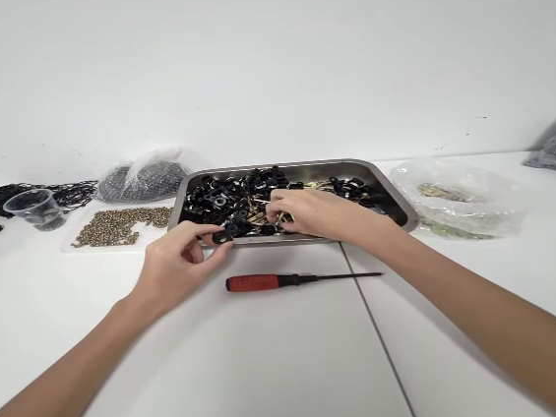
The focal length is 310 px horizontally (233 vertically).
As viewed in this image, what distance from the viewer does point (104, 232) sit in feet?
1.449

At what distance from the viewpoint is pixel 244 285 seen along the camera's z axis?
13.83 inches

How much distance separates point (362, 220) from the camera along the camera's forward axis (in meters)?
0.336

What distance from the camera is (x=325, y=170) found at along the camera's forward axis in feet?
1.861

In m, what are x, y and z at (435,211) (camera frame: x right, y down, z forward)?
(0.185, 0.001, 0.407)

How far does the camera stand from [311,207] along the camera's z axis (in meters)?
0.352

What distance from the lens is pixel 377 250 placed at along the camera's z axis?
32.7 centimetres

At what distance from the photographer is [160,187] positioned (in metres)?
0.474

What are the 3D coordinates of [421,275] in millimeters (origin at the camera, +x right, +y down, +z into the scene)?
(125, 77, 312)

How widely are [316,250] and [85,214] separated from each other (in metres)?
0.382

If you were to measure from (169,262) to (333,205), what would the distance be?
18.8 centimetres

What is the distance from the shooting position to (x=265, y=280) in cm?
35.3

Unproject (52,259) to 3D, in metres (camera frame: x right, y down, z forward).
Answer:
(-0.316, 0.095, 0.397)

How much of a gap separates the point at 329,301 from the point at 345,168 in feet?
0.924

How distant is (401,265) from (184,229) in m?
0.211

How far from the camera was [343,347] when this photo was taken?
316mm

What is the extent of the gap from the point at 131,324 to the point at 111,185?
0.297m

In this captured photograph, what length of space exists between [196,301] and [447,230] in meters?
0.335
